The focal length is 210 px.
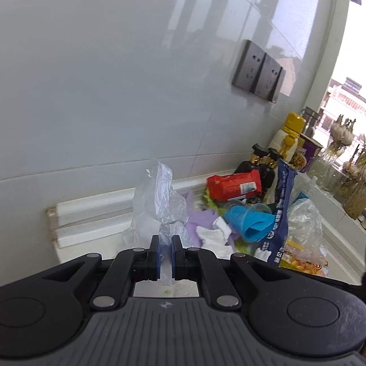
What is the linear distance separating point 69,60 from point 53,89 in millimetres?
32

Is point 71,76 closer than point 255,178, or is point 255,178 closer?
point 71,76

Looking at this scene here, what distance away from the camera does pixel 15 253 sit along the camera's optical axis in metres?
0.216

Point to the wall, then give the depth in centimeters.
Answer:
(54,113), 17.0 centimeters

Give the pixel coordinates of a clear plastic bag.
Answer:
[158, 203]

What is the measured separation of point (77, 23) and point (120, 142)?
157mm

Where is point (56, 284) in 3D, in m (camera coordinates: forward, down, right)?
(0.057, 0.037, -0.045)

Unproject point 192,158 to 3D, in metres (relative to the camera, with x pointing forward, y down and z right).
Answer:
(0.364, -0.044, 0.018)

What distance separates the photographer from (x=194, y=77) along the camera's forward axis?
256mm

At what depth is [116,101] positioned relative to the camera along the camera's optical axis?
0.690ft

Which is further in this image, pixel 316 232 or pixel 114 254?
pixel 316 232

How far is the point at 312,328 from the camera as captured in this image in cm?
3.9

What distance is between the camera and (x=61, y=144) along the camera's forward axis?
7.67 inches

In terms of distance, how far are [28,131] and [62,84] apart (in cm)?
6.1

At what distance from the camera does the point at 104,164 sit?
0.251m

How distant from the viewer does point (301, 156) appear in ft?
1.664

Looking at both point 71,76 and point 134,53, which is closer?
point 71,76

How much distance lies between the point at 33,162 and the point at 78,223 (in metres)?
0.113

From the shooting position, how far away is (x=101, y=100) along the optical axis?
0.198 metres
